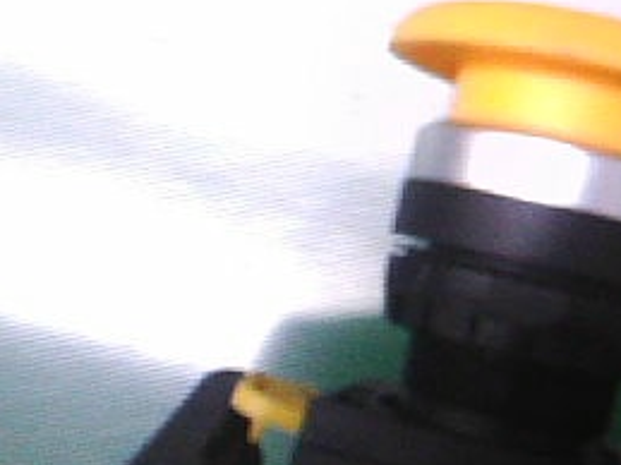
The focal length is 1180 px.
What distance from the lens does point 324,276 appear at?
0.221 meters

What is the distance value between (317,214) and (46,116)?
5.3 centimetres

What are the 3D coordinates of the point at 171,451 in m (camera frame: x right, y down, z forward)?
(-0.012, 0.018, 0.104)

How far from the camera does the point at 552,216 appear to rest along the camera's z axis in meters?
0.102

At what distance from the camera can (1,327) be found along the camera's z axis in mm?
222

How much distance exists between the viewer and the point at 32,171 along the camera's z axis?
22.5cm

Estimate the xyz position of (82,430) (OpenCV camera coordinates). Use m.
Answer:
(-0.040, 0.035, 0.220)

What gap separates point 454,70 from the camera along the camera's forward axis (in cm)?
11.8

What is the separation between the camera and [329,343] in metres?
0.219

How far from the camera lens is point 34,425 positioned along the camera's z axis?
22.0cm

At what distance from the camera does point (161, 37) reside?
0.741 ft

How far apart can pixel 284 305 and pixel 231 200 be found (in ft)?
0.072

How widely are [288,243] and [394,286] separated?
11.0cm

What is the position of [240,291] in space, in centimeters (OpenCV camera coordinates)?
(-1.3, 1.1, 22.1)

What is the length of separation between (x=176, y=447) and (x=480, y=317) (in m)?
0.028

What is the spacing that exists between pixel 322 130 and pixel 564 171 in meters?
0.123

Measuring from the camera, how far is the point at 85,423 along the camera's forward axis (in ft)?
0.722

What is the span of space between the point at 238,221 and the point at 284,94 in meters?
0.025
